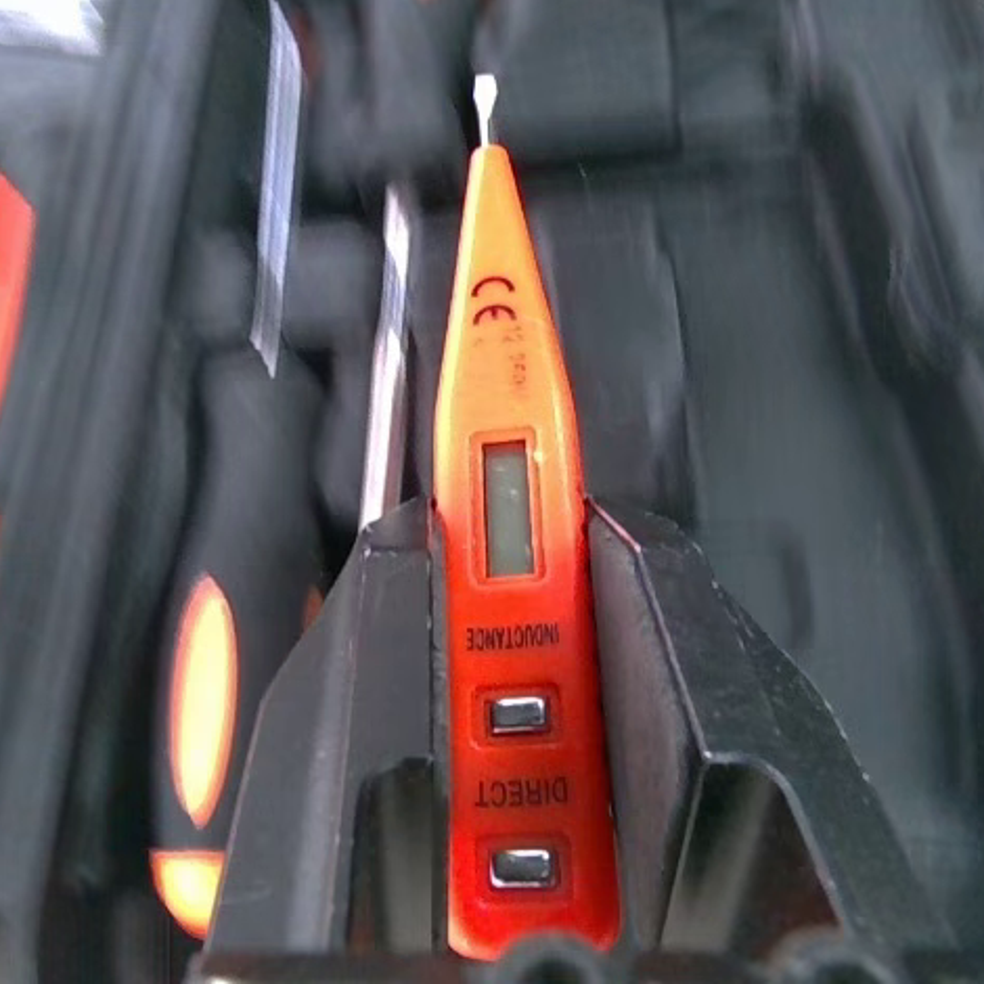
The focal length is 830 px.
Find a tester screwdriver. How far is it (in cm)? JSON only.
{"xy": [507, 503], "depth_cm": 8.9}
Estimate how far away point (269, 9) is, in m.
0.16
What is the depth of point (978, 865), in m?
0.10
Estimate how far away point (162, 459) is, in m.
0.12
